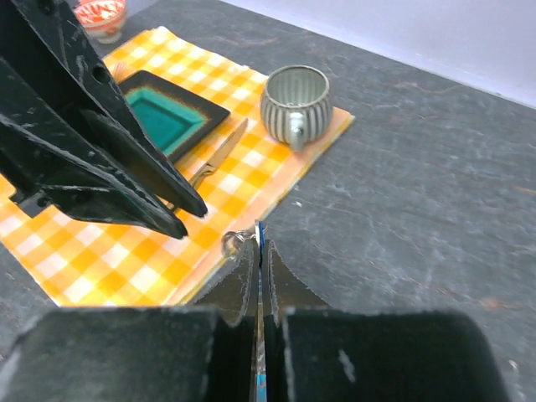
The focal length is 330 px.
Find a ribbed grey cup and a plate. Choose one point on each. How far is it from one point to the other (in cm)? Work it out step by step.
Ribbed grey cup: at (296, 108), depth ≈ 40.2 cm
Plate: at (176, 117), depth ≈ 50.4 cm
Gap in the image plane ≈ 17.7 cm
Depth gap = 50.4 - 40.2 = 10.2 cm
Total distance = sqrt(gap in the image plane^2 + depth gap^2) = sqrt(17.7^2 + 10.2^2) = 20.4 cm
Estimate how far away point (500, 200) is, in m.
0.400
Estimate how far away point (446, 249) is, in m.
0.369
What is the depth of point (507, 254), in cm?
36.1
